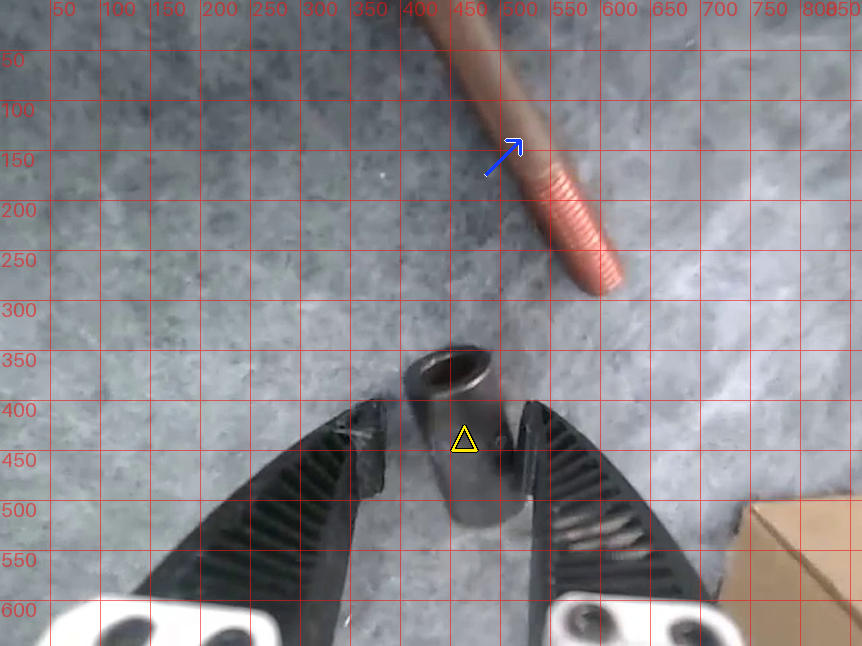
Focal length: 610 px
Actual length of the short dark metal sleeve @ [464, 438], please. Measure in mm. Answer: 39 mm
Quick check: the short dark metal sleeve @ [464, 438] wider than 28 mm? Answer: No
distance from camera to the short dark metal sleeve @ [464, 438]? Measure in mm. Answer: 120 mm
